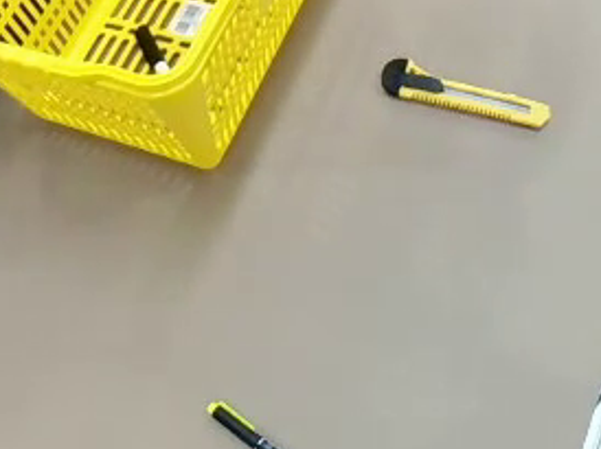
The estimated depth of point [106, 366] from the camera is 603mm.
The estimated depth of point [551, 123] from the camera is 645mm.
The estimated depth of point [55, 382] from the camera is 602mm.
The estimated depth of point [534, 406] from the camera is 556mm.
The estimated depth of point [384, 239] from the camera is 620mm.
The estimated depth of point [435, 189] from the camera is 632mm.
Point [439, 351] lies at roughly 580mm from the camera.
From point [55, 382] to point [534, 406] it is 370mm.
